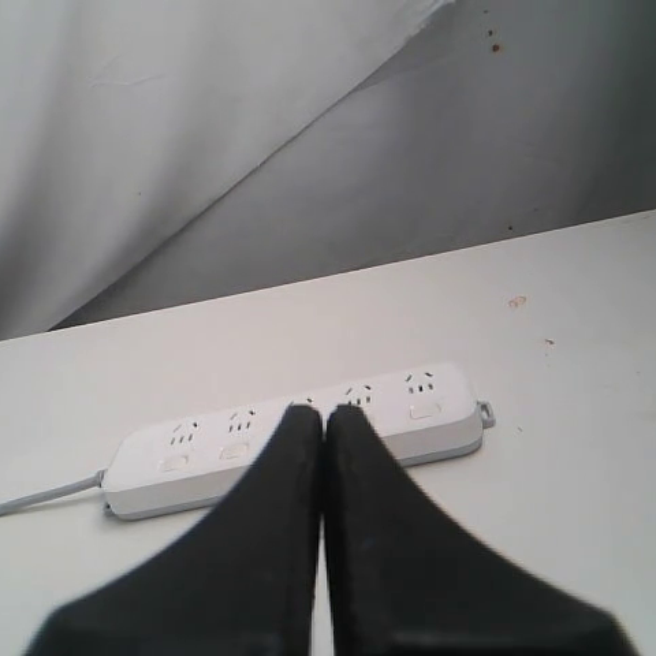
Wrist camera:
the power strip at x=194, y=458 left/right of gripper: left
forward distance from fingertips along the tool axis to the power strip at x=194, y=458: 0.27 m
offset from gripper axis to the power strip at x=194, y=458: left 0.08 m, then down 0.17 m
